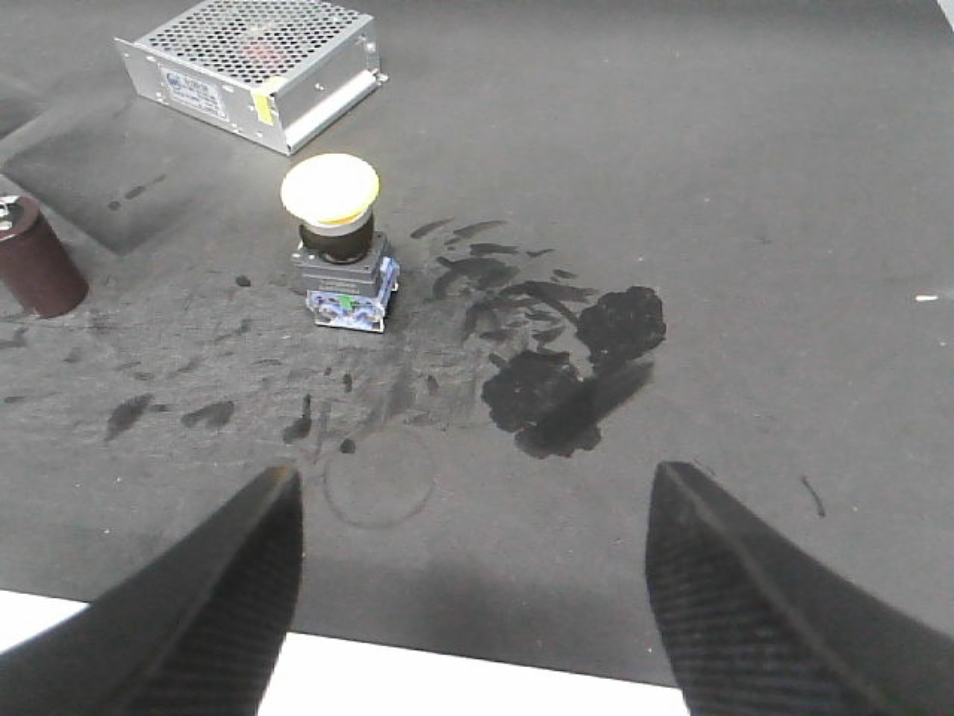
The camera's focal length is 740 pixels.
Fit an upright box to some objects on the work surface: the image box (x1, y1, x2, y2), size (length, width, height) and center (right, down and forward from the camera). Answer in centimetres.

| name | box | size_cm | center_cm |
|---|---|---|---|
| bottle with yellow cap | [280, 154, 399, 333] | [4.0, 2.9, 7.5] | [-5.7, -4.6, 32.1] |

